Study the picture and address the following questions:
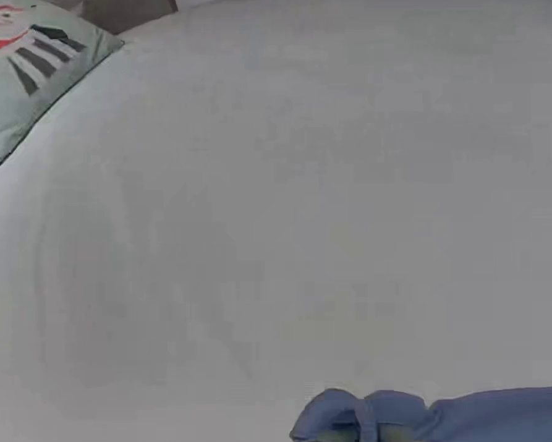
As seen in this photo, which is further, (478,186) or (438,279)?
(478,186)

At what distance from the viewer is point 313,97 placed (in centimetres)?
26.6

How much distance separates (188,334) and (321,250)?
0.236 ft

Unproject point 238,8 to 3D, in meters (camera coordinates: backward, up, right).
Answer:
(-0.650, 0.431, -0.100)

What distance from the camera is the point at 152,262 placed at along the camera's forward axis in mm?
190

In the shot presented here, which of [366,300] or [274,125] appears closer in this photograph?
[366,300]

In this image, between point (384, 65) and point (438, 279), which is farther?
point (384, 65)

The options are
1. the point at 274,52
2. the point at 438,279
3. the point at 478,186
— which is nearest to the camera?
the point at 438,279

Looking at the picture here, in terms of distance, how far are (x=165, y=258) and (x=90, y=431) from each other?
97mm

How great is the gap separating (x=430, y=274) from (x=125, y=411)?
0.489ft

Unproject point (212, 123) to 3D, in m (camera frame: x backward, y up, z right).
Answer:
(-0.279, 0.077, -0.053)

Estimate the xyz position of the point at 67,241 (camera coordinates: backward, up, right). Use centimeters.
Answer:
(-23.5, -0.8, -15.5)

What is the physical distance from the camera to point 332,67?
30.3 centimetres

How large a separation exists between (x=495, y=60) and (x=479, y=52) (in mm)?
24

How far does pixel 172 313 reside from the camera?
16.4 centimetres

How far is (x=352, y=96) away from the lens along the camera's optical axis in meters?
0.253

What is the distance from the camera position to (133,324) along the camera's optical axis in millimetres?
167

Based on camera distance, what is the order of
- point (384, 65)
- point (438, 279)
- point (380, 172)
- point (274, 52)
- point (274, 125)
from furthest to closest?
point (274, 52) > point (384, 65) > point (274, 125) > point (380, 172) > point (438, 279)

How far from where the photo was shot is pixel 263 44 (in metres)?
0.406

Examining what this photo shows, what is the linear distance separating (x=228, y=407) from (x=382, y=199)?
0.120 meters

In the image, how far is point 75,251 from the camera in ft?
0.732

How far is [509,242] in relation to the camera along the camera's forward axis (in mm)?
134

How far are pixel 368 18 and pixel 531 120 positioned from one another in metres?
0.297
